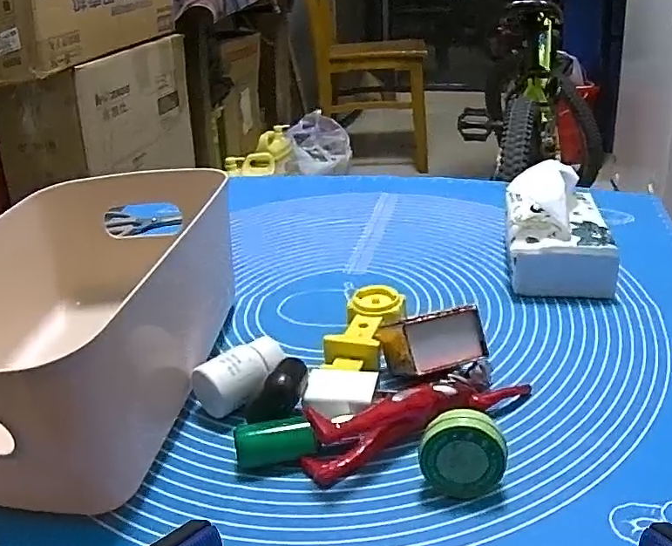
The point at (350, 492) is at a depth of 364 millimetres.
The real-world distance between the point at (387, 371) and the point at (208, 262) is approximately 155 millimetres.
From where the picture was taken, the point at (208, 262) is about 479 millimetres away.
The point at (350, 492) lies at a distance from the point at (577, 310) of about 275 millimetres.
